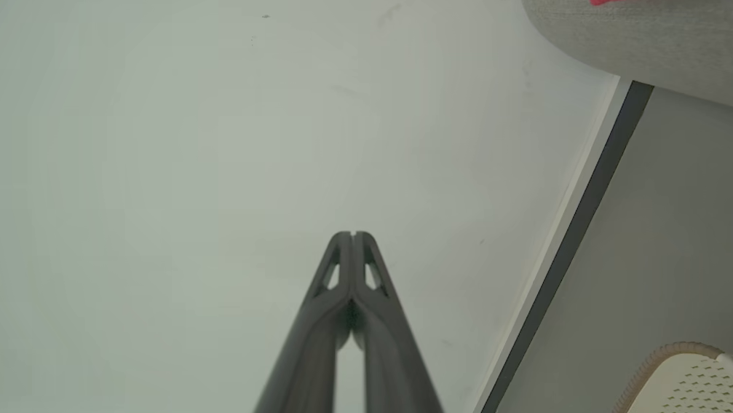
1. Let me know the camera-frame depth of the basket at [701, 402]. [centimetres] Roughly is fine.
Looks like 38 centimetres.
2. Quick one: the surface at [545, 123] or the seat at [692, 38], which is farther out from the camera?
The surface at [545, 123], it's more distant.
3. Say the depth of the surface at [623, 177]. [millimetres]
It's 611 millimetres away.
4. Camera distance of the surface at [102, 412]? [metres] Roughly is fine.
Roughly 0.83 metres.
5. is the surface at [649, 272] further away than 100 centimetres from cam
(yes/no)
No
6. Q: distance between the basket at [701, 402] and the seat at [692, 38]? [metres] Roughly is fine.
~0.42 metres
